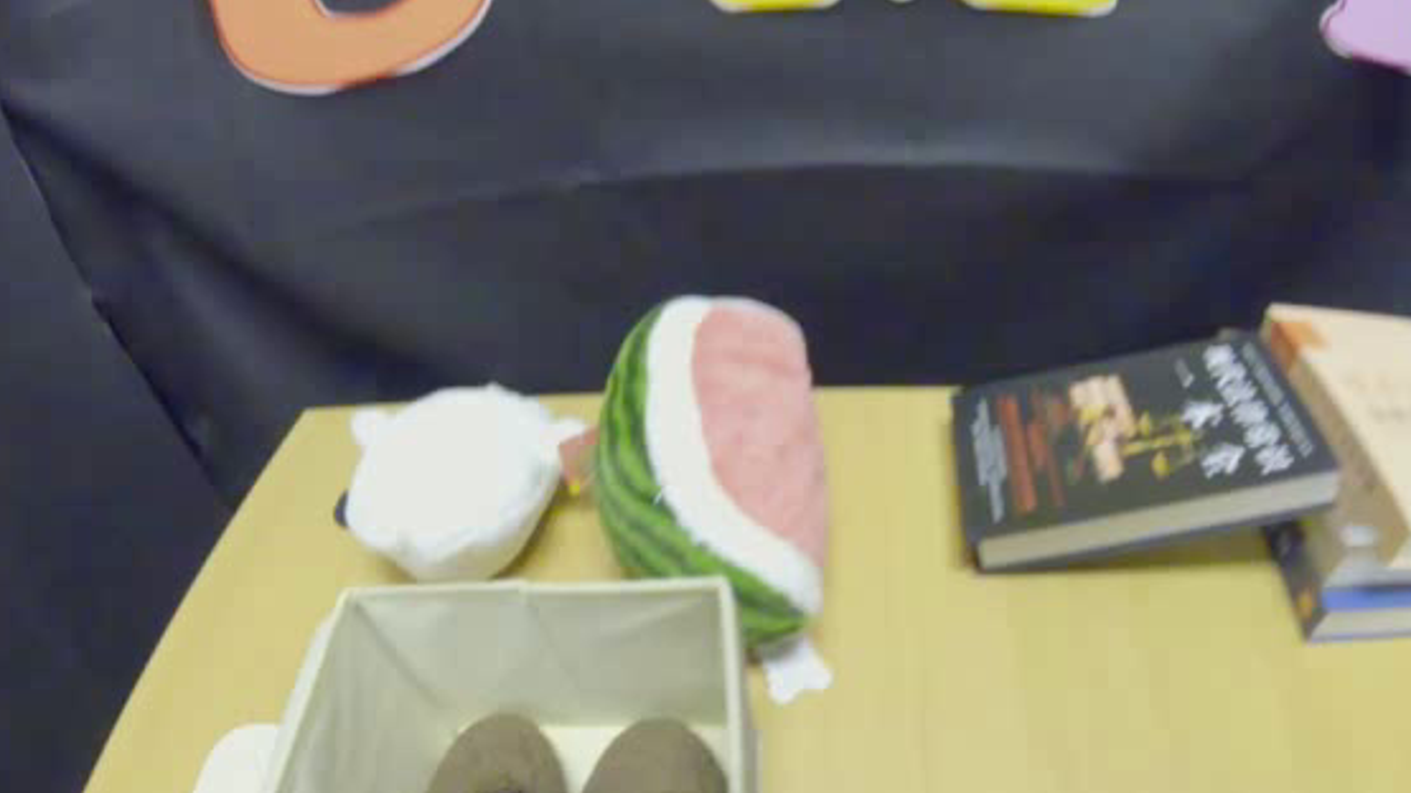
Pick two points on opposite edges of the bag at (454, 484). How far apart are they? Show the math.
Real size ~ 14.7 cm
Endpoints: (352, 474), (557, 494)
Size in pixels = sqrt((557 - 352)**2 + (494 - 474)**2) = 206 px
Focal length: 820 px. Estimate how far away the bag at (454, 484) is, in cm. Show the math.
Distance = focal length * real size / size in pixels = 820 * 14.7 / 206 = 58.5 cm
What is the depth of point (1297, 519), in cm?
47.2
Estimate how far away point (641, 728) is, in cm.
41.5
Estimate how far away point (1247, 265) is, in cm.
65.9
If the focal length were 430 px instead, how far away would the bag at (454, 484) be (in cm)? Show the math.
Distance = focal length * real size / size in pixels = 430 * 14.7 / 206 = 30.7 cm
